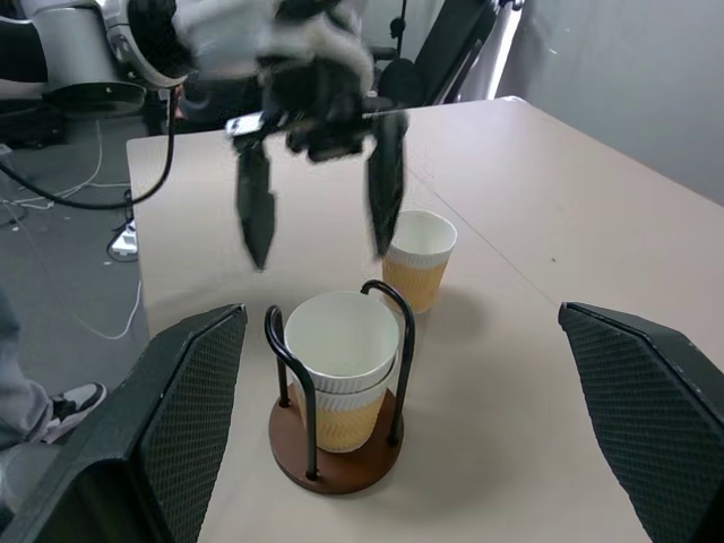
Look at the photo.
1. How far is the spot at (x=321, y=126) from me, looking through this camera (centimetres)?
The camera is 24.9 centimetres from the spot at (x=321, y=126).
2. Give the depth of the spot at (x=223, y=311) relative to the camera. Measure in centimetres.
The spot at (x=223, y=311) sits about 9.2 centimetres away.
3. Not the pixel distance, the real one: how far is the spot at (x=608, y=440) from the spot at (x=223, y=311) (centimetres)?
8.0 centimetres
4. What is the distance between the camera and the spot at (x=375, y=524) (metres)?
About 0.291 metres.
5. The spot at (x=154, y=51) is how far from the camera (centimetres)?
Estimated at 30.5 centimetres.
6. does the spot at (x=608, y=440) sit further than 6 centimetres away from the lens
Yep
